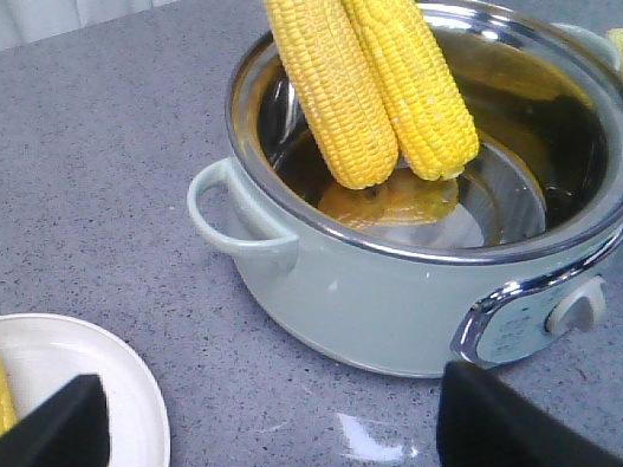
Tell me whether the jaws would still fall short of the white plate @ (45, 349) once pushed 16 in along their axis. No.
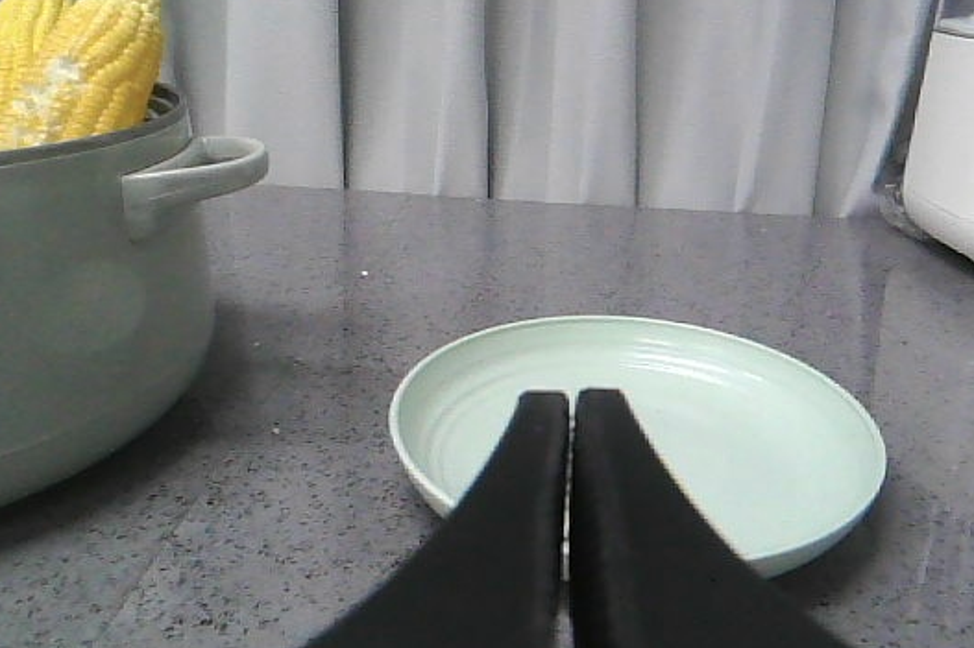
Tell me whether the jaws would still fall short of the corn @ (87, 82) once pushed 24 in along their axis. No.
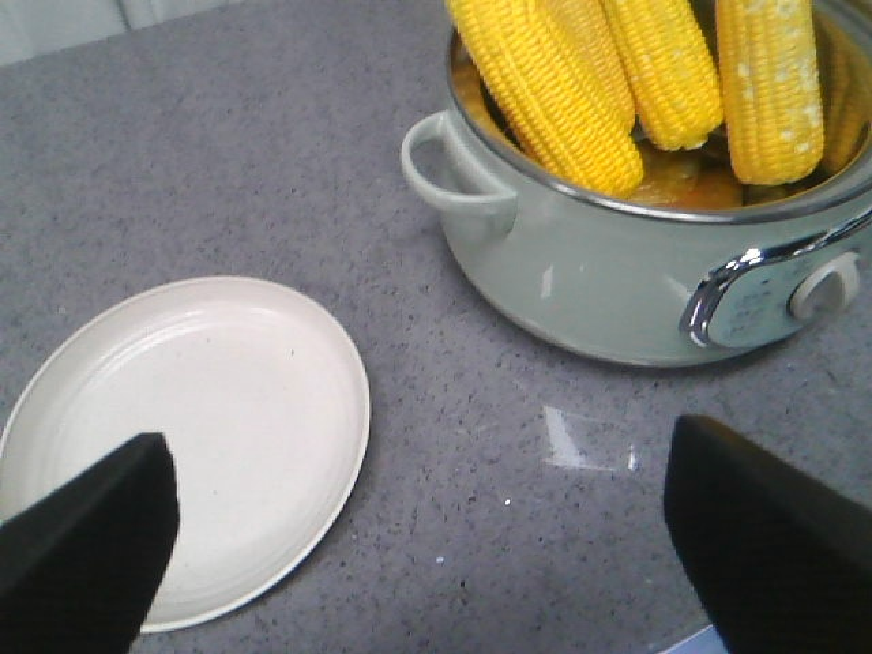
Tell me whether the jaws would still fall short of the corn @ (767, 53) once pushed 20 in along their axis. No.
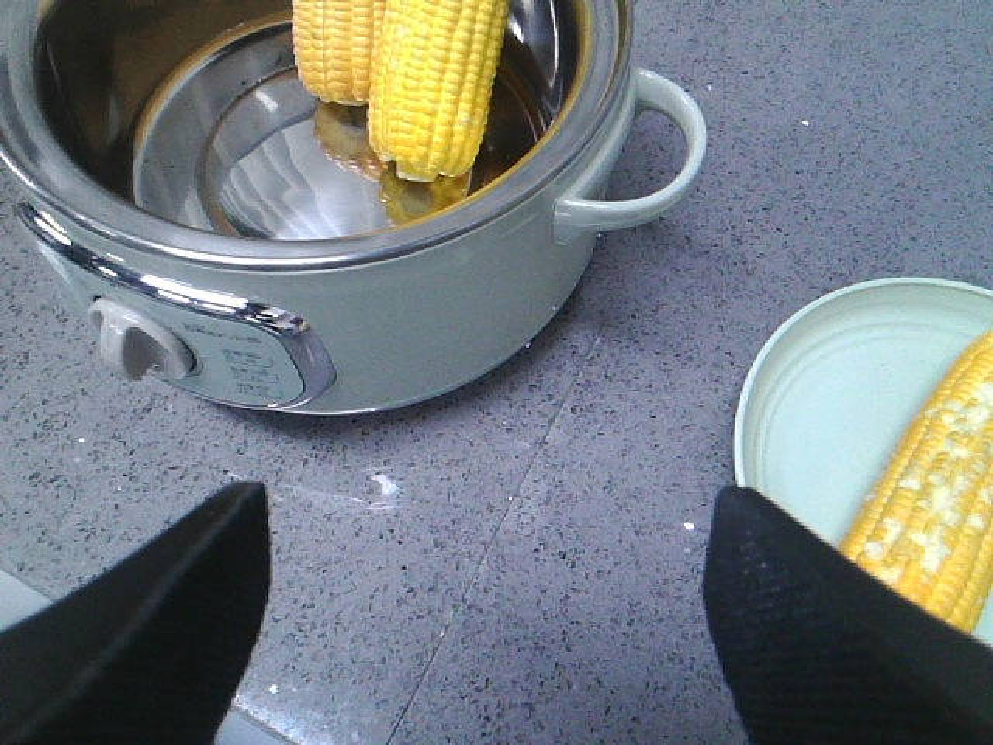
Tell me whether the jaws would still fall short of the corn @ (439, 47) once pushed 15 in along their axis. No.
